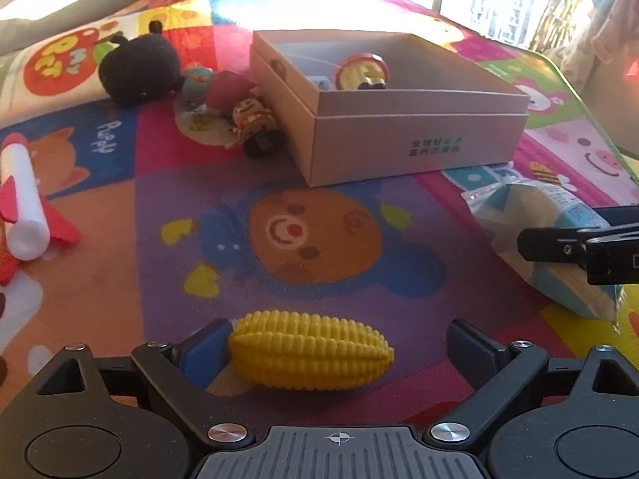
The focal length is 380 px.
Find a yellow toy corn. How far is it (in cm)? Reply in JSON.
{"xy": [311, 357], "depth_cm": 12.2}
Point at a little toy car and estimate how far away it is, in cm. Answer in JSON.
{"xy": [257, 128], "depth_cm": 26.7}
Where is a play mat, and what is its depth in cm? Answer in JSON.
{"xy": [176, 222], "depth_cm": 21.4}
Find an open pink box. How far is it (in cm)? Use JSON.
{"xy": [413, 141], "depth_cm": 25.9}
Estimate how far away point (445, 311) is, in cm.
18.8
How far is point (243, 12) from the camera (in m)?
0.45
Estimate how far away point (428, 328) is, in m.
0.18
